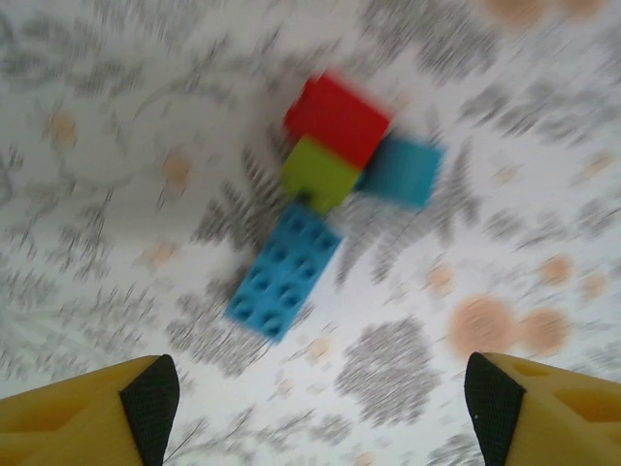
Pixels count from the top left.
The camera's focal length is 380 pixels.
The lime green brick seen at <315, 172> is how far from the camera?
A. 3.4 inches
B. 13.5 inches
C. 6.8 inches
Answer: C
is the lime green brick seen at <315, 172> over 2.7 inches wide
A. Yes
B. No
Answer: B
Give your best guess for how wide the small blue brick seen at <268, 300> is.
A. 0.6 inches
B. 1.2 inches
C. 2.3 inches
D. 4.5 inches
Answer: B
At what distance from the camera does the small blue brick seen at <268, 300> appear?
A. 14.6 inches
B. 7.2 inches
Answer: B
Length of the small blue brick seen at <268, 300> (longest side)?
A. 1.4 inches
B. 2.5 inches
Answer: B
